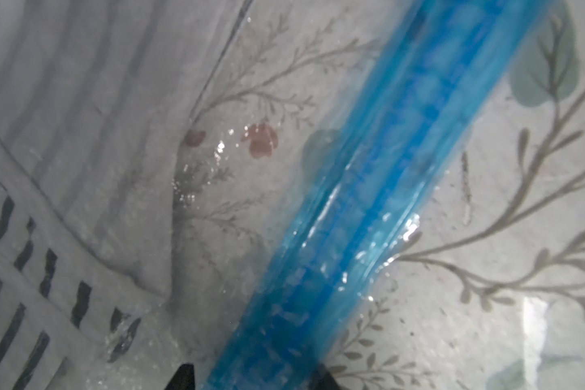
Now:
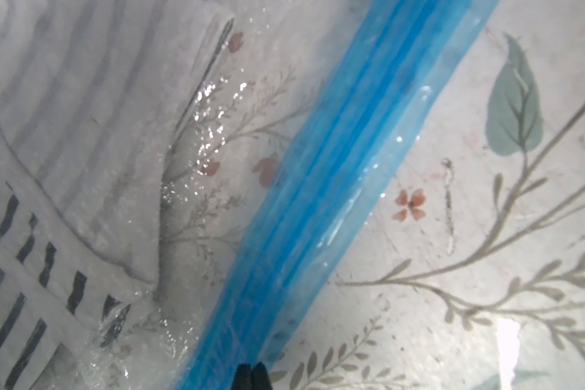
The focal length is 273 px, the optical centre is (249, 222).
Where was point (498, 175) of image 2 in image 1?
[524, 130]
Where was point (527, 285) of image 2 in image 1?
[556, 258]
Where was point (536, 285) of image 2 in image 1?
[567, 258]
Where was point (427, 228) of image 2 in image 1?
[440, 196]
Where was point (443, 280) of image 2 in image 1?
[458, 255]
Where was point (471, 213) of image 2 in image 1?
[491, 177]
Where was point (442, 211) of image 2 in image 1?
[457, 176]
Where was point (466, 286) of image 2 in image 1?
[485, 261]
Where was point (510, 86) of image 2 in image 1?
[540, 23]
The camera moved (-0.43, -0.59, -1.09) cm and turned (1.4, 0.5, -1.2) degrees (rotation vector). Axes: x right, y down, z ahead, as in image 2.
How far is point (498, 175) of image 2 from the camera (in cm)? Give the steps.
In image 1: (524, 130)
Lens distortion: small
Corrected for the turn = (524, 130) rotated by (-1.4, -0.5, 1.2) degrees = (519, 144)
Parallax in y = 144 - 175 = -31 px
Pixels from centre = 144 - 222 = -78 px
Depth = (focal length * move down - pixels from centre * move ahead) / parallax = (273 * (-0.59) - (-78) * (-1.09)) / (-31) = (-161.07 - 85.02) / (-31) = -246.09 / (-31) = 7.9 cm
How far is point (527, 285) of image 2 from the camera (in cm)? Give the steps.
In image 1: (556, 258)
Lens distortion: small
Corrected for the turn = (556, 258) rotated by (-1.4, -0.5, 1.2) degrees = (551, 271)
Parallax in x = 551 - 527 = 24 px
Pixels from centre = 551 - 249 = 302 px
Depth = (focal length * move right - pixels from centre * move ahead) / parallax = (273 * (-0.43) - 302 * (-1.09)) / 24 = (-117.39 - (-329.18)) / 24 = 211.79 / 24 = 8.8 cm
